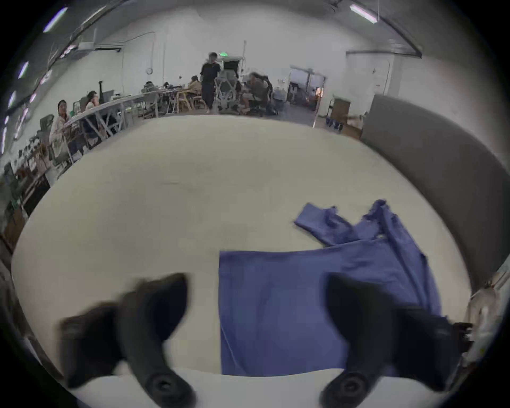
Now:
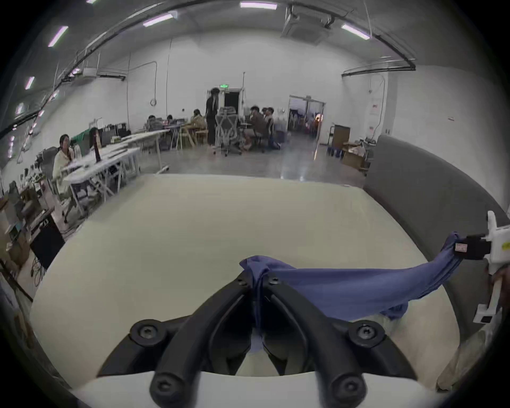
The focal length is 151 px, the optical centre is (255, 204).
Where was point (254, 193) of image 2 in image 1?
[256, 125]
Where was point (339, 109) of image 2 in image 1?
[340, 84]
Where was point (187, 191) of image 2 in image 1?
[190, 122]
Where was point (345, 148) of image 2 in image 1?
[344, 120]
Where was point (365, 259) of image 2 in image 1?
[367, 176]
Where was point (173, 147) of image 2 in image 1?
[169, 112]
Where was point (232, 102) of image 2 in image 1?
[232, 68]
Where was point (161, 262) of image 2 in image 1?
[162, 157]
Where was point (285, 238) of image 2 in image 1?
[289, 148]
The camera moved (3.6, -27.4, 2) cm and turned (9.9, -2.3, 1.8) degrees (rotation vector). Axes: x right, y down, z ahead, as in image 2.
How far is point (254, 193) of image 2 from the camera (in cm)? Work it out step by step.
Match in image 1: (256, 125)
Lens distortion: too large to triangulate
Estimated depth: about 90.4 cm
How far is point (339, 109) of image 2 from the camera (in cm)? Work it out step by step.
Match in image 1: (340, 84)
Lens distortion: too large to triangulate
Estimated depth: about 550.7 cm
